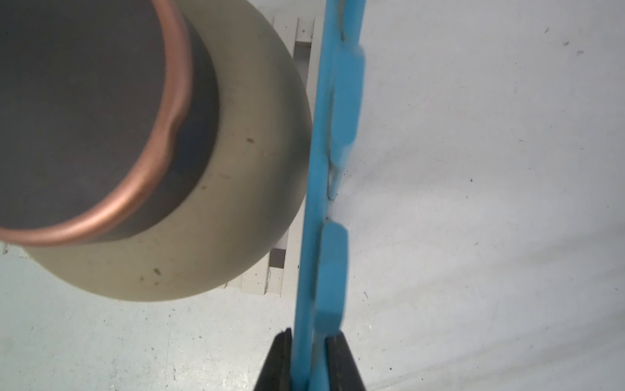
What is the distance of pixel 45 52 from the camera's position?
61 millimetres

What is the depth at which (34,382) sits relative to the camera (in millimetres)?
219

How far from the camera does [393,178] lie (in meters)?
0.219

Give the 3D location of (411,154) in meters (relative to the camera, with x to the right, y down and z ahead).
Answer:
(0.082, -0.032, 0.220)

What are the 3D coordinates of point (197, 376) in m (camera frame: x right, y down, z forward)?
(-0.096, 0.141, 0.213)

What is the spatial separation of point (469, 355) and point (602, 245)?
13.3 centimetres

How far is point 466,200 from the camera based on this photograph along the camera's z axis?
8.45 inches

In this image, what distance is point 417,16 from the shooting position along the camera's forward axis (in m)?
0.228

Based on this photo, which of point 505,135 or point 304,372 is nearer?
point 304,372

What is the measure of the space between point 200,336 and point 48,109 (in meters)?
0.204

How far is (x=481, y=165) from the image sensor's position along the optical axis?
21.6 centimetres

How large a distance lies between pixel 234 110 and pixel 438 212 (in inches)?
7.37

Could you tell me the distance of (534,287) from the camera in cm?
20.7

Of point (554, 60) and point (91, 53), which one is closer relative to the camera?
point (91, 53)

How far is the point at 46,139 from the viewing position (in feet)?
0.200

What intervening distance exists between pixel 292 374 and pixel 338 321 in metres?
0.021

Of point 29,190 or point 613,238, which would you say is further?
point 613,238

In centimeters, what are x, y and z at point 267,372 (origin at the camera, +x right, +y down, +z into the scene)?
(-1.3, 4.6, 7.1)

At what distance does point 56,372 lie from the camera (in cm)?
21.9

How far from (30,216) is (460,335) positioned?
0.256 meters

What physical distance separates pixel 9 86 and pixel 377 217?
205 millimetres
